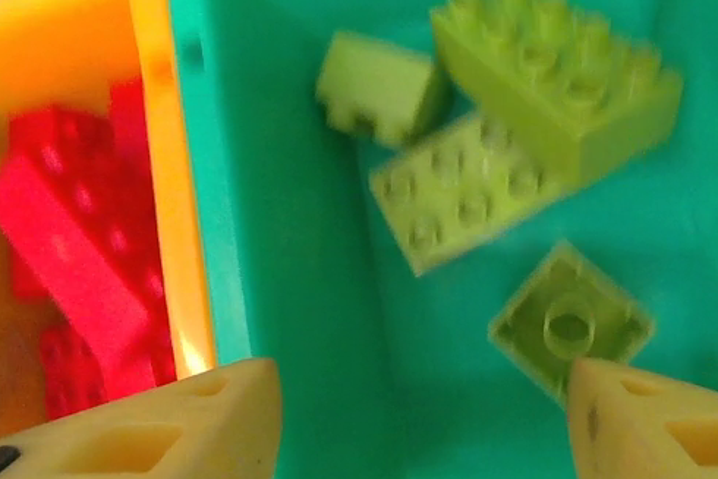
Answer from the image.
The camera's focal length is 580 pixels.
[request] Is the lime green lego at [569, 314] to your left, gripper-wise?
[reply] no
[request] How distant is the orange-yellow bin at [79, 25] from the gripper fingertips in cm? Just the number.
[reply] 13.1
[request] What tool-frame translation puts the tip on the smooth-faced lime brick at [386, 91] in cm?
[reply] left: 1.0, up: 2.3, forward: 8.3
[request] How far does the hand have to reach forward to get level with the lime green lego at [569, 314] in cm? Just the number.
[reply] 5.3
